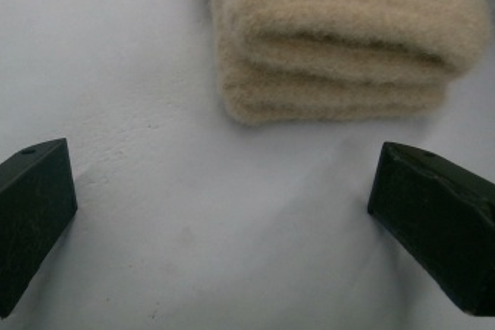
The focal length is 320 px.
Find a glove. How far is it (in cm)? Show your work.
Location: (344, 53)
Edges: (217, 55), (481, 55)
Apparent size = 481 - 217 = 264 px
True size: about 7.3 cm
Depth = focal length * true size / apparent size = 320 * 7.3 / 264 = 8.8 cm
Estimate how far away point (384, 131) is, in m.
0.112
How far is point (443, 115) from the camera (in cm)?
11.6
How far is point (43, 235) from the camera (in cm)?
7.4
